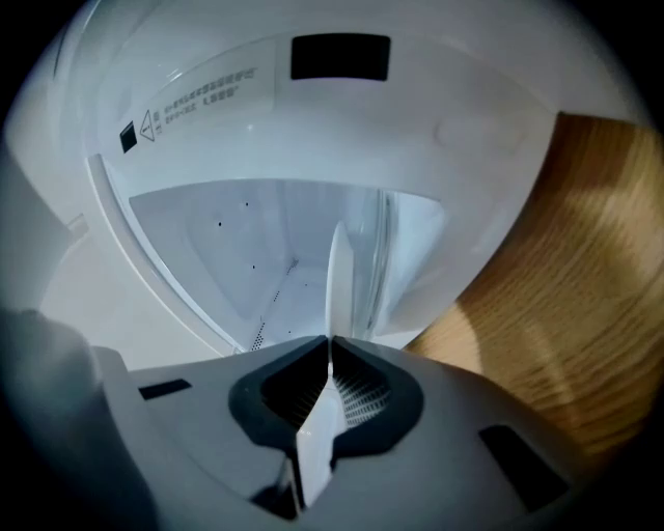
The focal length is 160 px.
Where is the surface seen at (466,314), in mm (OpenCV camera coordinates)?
(79, 31, 75)

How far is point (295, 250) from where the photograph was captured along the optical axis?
15.61 inches

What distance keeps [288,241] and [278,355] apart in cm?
32.7

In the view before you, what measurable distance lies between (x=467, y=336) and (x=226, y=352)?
0.324m

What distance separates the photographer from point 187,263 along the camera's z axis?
11.6cm

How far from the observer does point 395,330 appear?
0.095 meters

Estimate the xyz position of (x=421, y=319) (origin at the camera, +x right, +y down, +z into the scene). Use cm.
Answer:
(5.2, 3.3, 8.2)

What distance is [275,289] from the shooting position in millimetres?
327

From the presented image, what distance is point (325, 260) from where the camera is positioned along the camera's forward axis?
402 millimetres

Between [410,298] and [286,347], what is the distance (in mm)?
72

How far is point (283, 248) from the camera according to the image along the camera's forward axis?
0.358 m

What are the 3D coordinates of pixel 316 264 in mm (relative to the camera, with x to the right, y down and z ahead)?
(-43, 3, 409)

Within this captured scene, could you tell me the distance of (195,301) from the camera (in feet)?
0.420

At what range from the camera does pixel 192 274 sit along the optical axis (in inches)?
4.87

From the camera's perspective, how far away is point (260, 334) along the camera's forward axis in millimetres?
259
